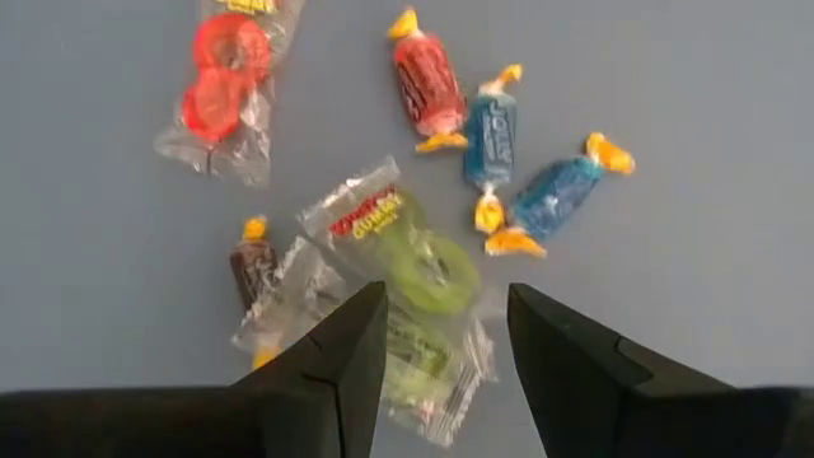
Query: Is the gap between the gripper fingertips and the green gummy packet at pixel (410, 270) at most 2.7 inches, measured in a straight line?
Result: yes
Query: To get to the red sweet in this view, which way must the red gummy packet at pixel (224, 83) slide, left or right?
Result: right
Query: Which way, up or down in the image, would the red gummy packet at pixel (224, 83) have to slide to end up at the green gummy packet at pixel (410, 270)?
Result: down
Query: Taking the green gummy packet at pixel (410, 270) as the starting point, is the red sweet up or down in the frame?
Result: up
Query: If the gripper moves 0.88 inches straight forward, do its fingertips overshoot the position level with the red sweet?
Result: no
